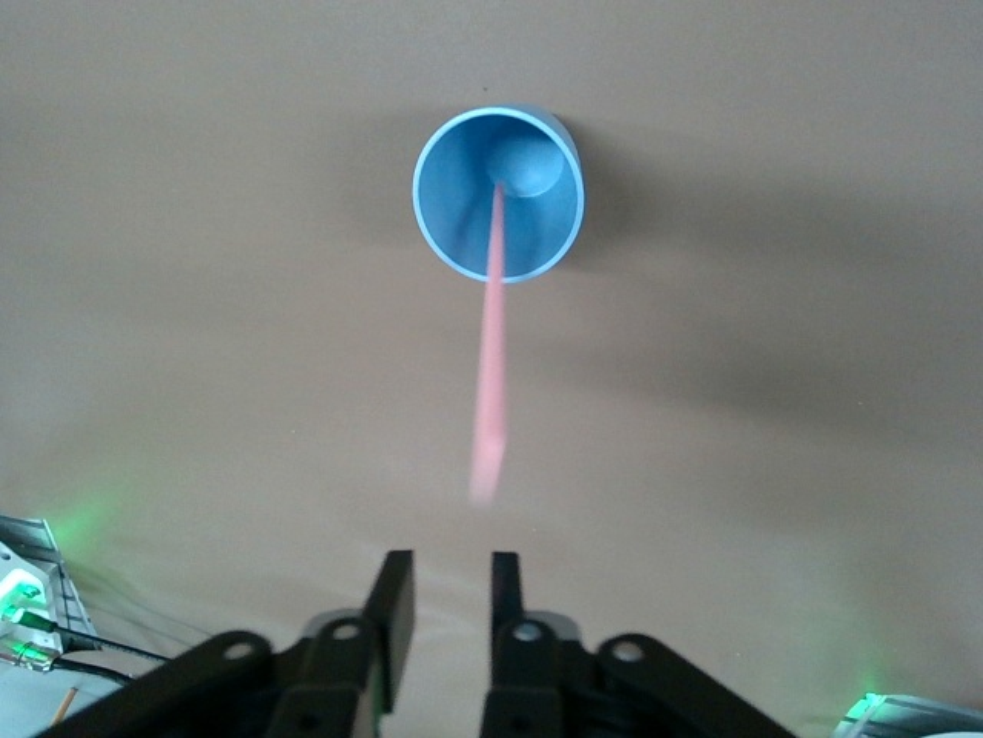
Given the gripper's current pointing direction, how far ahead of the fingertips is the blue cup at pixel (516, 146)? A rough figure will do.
0.21 meters
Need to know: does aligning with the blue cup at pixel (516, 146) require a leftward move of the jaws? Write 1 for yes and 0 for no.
0
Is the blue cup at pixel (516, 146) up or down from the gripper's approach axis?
up
